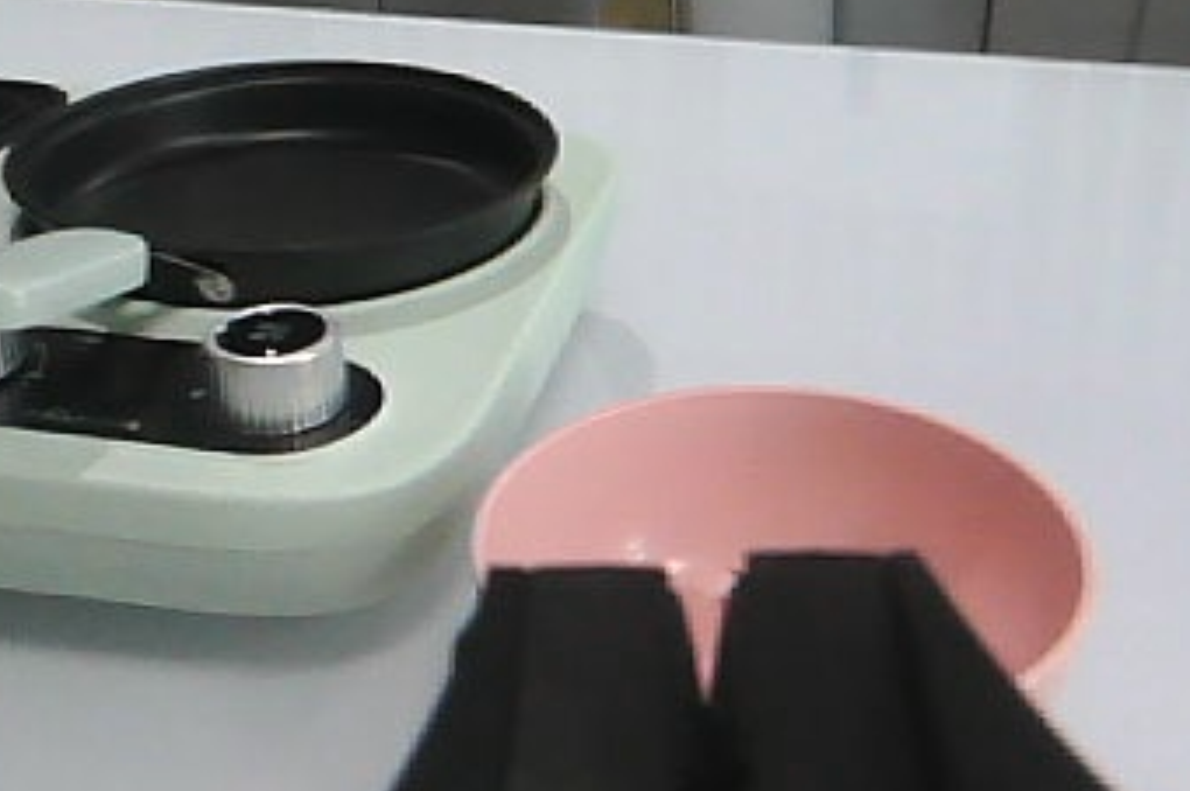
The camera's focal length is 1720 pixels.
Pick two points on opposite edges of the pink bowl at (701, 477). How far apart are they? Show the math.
Physical size: about 13.0 cm
Edges: (482, 514), (1086, 552)
Apparent size = sqrt((1086 - 482)^2 + (552 - 514)^2) = 605 px
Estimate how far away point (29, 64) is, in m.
0.85
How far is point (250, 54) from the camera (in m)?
0.88
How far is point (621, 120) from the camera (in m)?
0.79
